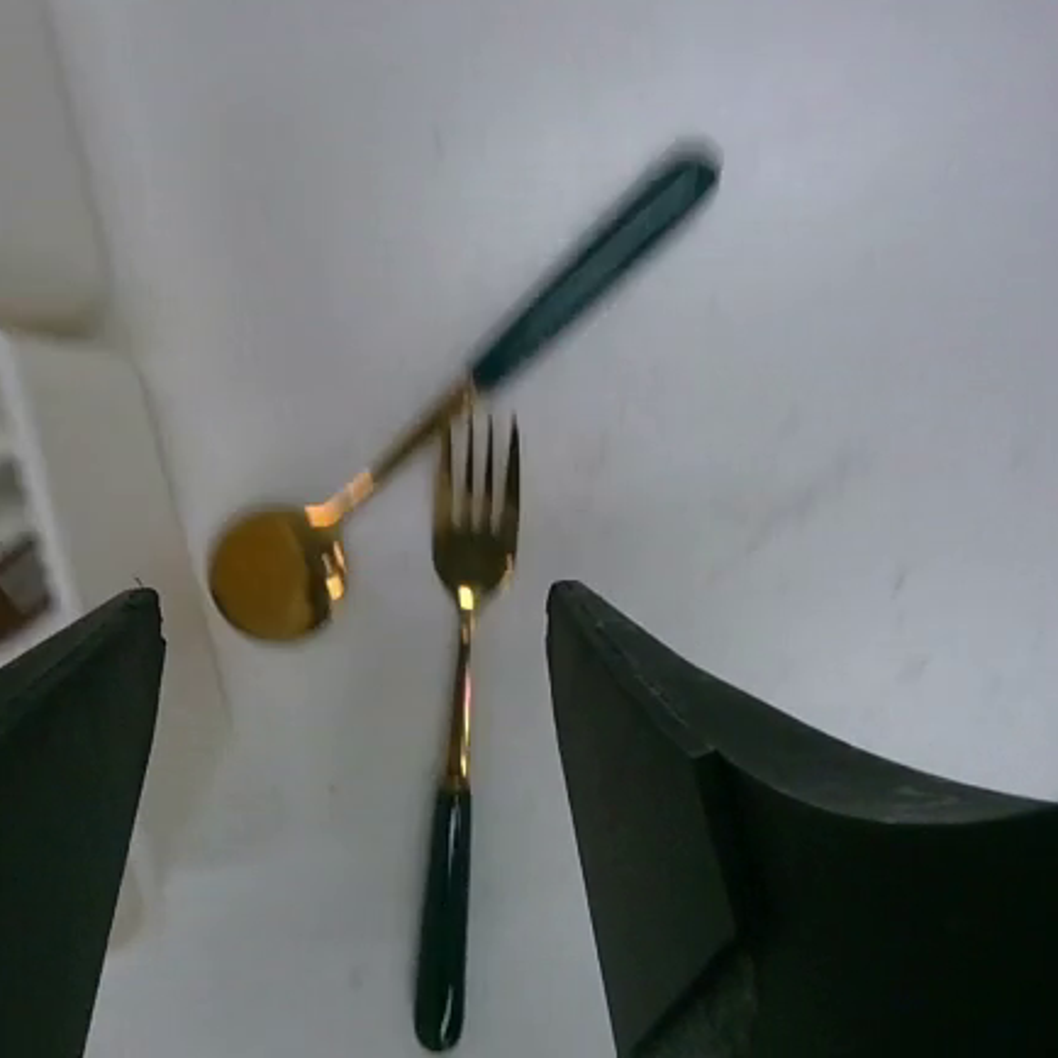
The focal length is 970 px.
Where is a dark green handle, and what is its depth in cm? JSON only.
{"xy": [678, 186], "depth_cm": 23.9}
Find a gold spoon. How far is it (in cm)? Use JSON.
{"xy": [276, 564], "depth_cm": 26.3}
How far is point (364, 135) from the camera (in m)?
0.25
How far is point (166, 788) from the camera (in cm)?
22.2
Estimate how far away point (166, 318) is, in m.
0.27
